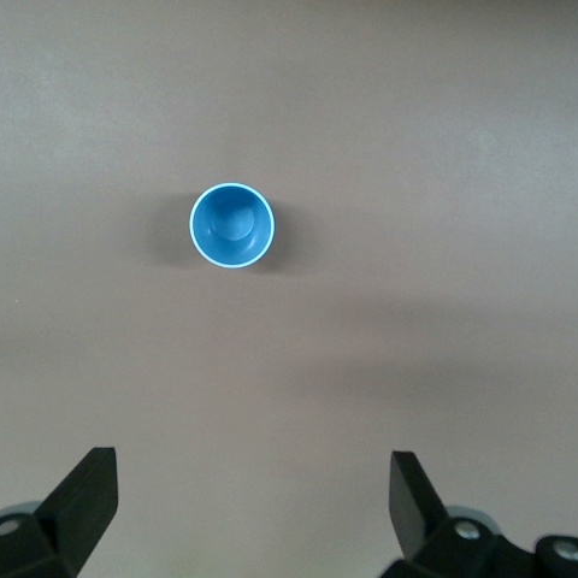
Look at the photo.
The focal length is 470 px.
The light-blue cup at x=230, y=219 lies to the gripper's left.
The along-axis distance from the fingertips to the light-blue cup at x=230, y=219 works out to 38.6 centimeters.
